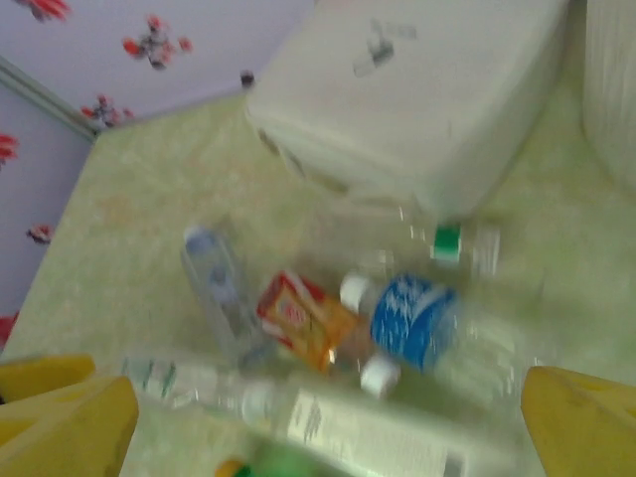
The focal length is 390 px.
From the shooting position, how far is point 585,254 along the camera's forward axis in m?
0.30

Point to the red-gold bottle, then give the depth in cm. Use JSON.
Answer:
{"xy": [303, 318], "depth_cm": 31.8}

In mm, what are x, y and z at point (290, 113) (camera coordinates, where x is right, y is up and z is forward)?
(-29, 120, 370)

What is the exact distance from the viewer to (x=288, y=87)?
38.6 centimetres

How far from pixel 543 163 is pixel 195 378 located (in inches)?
14.50

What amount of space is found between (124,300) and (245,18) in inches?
16.18

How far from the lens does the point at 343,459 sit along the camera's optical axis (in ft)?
0.86

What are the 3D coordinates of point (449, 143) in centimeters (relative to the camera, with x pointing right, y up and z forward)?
(9.4, 6.9, 28.0)

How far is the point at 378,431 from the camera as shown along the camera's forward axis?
258 millimetres

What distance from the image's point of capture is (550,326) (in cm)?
28.8

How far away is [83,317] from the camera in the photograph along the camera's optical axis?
541mm

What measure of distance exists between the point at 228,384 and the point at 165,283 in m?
0.20

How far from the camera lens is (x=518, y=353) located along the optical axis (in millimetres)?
290

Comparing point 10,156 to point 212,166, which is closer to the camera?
point 212,166

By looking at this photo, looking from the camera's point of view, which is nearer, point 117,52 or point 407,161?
point 407,161

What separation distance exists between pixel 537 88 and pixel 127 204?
568mm

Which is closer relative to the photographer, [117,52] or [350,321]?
[350,321]

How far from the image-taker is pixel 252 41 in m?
0.54
